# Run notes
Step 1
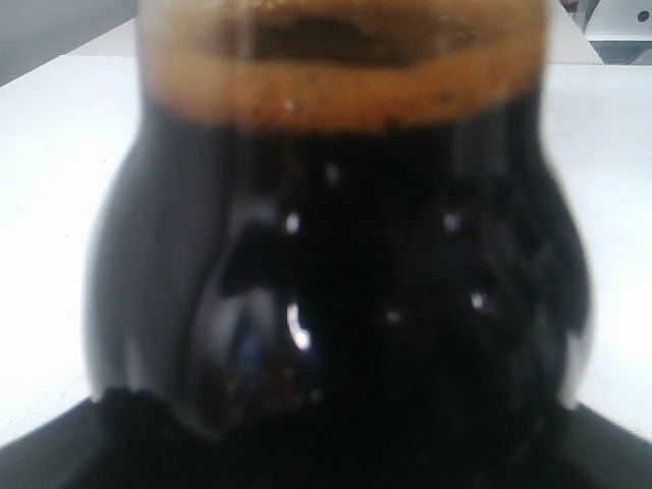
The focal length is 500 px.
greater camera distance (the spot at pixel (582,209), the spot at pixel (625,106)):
the spot at pixel (625,106)
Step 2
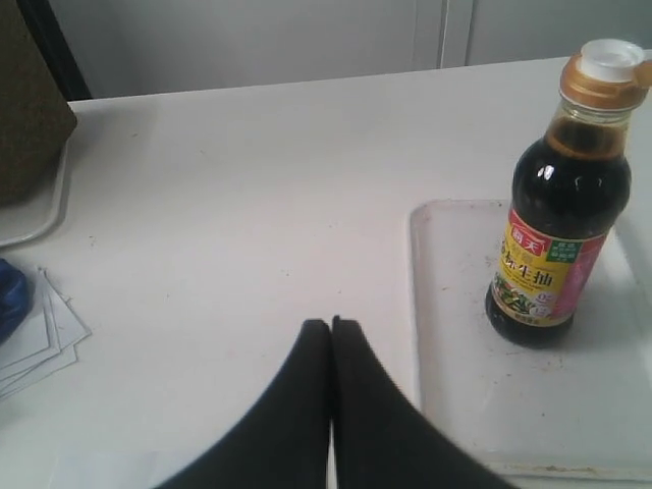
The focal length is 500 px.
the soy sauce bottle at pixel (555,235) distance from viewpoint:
30.6 cm
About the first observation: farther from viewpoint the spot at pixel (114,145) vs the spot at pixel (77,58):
the spot at pixel (77,58)
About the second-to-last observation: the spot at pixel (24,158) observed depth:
42.6 cm
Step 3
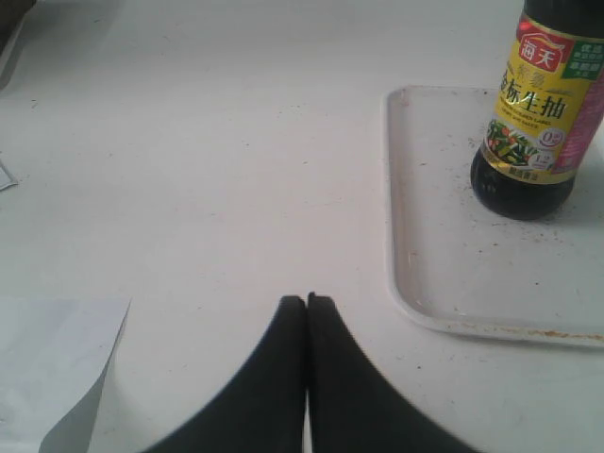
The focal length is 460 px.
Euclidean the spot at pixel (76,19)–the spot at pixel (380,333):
53.6 cm
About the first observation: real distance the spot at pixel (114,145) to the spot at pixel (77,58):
28.7 cm
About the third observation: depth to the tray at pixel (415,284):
28.5 cm
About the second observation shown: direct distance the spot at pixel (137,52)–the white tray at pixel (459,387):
102.1 cm
